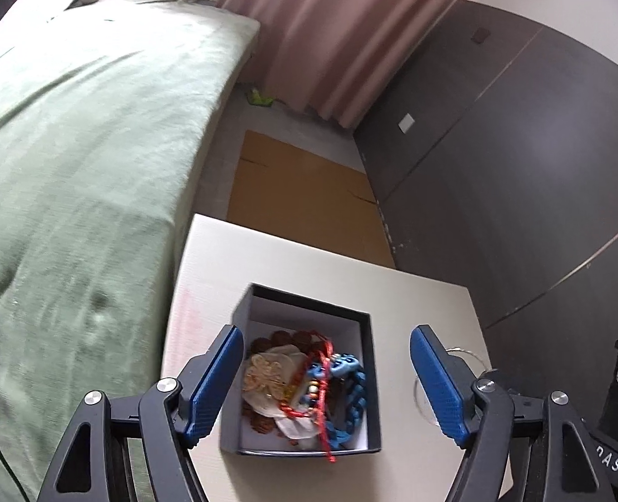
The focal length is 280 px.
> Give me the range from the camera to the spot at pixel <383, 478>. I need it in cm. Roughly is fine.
19 centimeters from the camera.
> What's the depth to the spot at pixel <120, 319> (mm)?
The depth is 180 millimeters.
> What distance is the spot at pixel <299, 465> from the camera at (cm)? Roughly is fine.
Its depth is about 18 centimeters.
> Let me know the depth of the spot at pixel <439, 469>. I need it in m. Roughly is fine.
That's 0.21 meters.
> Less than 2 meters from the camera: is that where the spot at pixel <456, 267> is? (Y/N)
Y
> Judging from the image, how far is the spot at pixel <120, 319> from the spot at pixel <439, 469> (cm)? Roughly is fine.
Somewhere around 35 centimeters.
